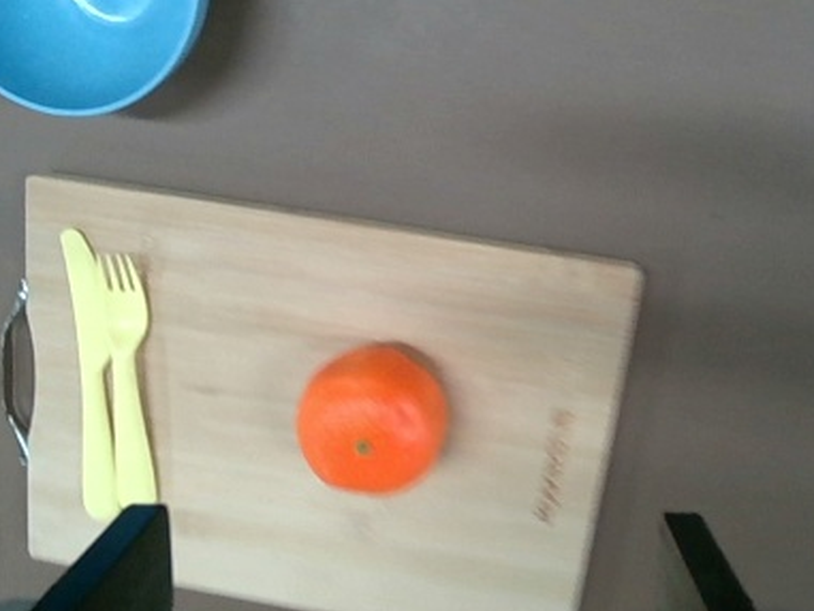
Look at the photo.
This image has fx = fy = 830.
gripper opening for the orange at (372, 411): 74 mm
